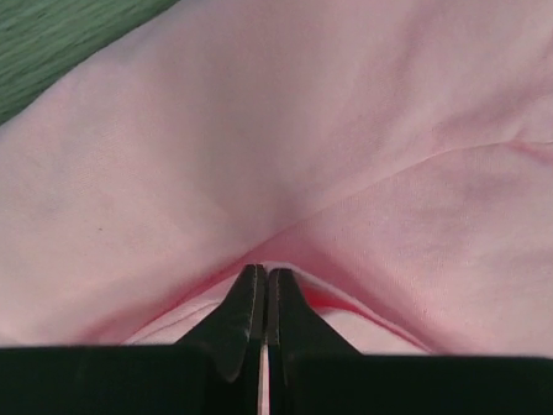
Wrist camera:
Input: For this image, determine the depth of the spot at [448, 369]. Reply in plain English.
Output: The range from the camera to the spot at [448, 369] is 3.4 cm.
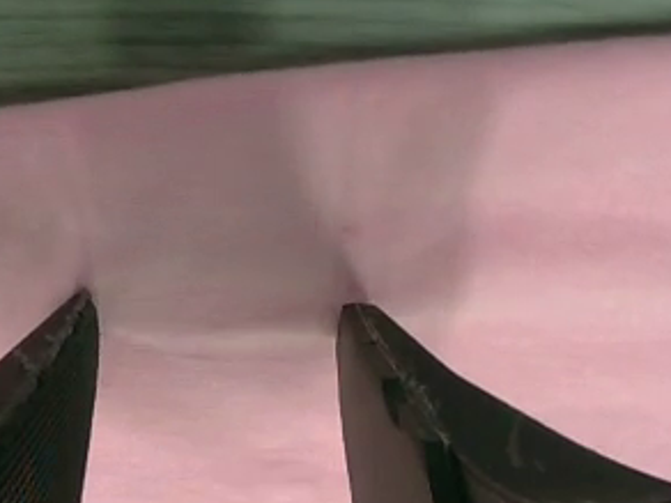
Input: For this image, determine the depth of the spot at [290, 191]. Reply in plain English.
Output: The range from the camera to the spot at [290, 191] is 14.1 cm.
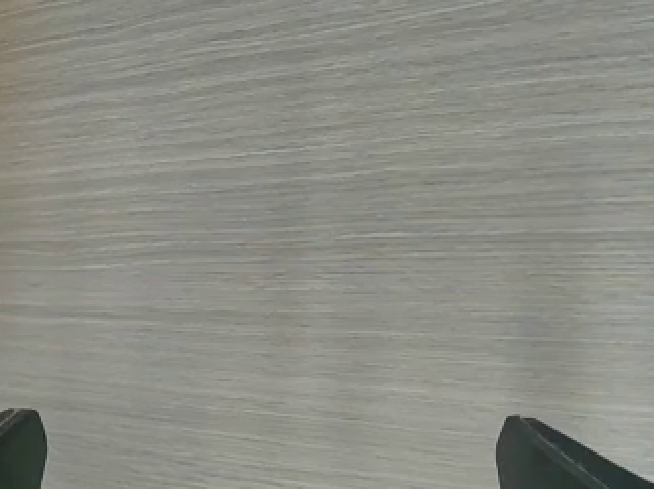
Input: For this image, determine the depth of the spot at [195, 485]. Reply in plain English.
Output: The range from the camera to the spot at [195, 485] is 47.5 cm.
